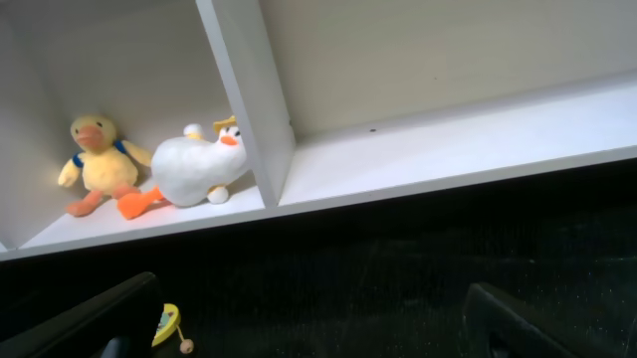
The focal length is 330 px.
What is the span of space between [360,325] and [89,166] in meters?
0.386

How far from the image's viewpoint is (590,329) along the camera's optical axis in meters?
0.241

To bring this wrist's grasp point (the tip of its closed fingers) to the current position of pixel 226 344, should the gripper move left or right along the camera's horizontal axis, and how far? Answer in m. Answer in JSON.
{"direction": "left", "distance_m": 0.084}

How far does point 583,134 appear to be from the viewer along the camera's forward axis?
0.315m

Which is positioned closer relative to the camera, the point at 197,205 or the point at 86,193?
the point at 197,205

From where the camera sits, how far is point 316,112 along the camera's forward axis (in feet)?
1.567

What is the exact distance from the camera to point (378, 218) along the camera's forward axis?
1.344 ft

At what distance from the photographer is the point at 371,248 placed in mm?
367

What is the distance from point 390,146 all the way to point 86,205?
0.387m

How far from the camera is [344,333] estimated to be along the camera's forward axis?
0.927ft

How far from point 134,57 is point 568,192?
55.1 cm

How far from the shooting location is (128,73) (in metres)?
0.424

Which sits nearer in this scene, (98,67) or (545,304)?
(545,304)

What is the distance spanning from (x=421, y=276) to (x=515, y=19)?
0.354 metres

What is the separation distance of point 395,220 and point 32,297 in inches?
19.59

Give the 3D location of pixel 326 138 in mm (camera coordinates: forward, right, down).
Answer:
(463, 14, -61)

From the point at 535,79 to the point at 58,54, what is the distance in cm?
63.7

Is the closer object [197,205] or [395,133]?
[197,205]

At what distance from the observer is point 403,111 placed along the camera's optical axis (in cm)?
47.6

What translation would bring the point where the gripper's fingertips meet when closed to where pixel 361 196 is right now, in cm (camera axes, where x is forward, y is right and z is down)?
(21.2, 4.3, -1.7)

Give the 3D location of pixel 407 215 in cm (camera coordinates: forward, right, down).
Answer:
(40.2, 11.2, 4.1)

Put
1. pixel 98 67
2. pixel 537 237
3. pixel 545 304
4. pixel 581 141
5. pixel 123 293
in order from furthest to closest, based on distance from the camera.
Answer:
1. pixel 98 67
2. pixel 537 237
3. pixel 581 141
4. pixel 545 304
5. pixel 123 293

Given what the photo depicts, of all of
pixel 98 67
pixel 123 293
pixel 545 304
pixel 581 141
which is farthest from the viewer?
pixel 98 67

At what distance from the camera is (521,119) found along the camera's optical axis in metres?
0.378

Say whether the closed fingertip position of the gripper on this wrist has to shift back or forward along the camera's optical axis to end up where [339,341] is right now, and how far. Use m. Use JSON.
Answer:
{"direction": "forward", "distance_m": 0.177}

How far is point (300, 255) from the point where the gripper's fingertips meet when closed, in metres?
0.291

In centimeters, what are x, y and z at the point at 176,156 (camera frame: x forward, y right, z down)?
(33.5, -14.5, -2.6)
